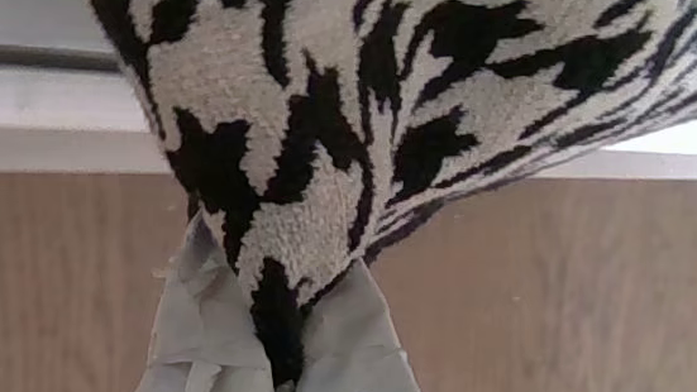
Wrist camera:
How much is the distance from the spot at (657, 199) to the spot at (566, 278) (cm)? Approximately 8.7 cm.
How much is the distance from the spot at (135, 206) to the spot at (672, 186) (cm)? Approximately 36.5 cm.
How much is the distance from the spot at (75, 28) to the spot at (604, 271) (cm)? Approximately 38.4 cm.
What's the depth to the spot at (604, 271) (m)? Approximately 0.527 m.
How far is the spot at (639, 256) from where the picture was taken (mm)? Approximately 547 mm.
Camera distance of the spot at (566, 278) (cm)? Approximately 50.5 cm.
